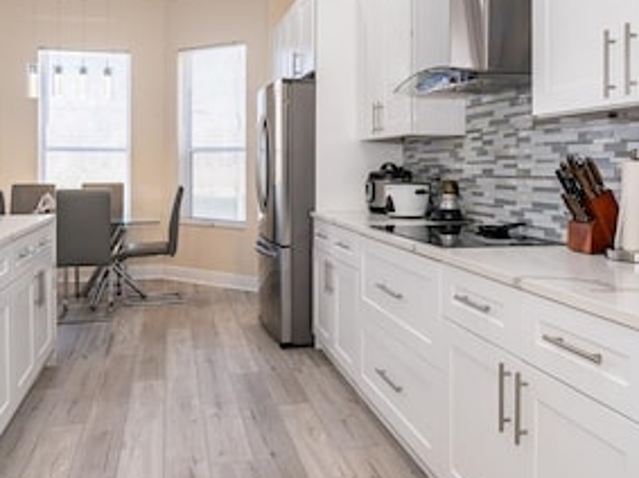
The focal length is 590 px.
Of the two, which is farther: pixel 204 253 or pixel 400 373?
pixel 204 253

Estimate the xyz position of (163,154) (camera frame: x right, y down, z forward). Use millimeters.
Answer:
(-1623, -911, 6029)

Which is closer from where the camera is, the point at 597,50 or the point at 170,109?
the point at 597,50

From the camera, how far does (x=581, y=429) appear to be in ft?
4.61

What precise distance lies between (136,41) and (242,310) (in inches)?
118

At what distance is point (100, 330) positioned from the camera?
4.40 meters

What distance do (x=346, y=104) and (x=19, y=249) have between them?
2.09 meters

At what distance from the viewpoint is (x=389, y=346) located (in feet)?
8.54

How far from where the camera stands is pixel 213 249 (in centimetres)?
592

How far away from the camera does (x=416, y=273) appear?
228 cm

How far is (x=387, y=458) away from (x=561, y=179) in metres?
1.32

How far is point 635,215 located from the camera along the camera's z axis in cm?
172

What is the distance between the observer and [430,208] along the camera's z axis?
345 cm

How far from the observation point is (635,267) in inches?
66.7

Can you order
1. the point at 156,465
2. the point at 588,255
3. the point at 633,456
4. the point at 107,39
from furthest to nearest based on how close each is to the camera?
the point at 107,39, the point at 156,465, the point at 588,255, the point at 633,456

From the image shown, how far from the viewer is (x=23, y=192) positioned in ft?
17.3

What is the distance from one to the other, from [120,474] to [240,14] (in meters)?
4.33

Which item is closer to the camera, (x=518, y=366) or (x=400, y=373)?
(x=518, y=366)

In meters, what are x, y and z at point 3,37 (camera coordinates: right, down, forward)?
(-3.14, -2.02, 5.56)

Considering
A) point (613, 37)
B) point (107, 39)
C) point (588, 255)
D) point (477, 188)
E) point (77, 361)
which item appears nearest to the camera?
point (613, 37)

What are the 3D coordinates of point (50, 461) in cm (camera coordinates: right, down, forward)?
(-108, 87, 249)

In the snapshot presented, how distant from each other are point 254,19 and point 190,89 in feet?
3.34

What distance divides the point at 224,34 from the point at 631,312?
5085 mm
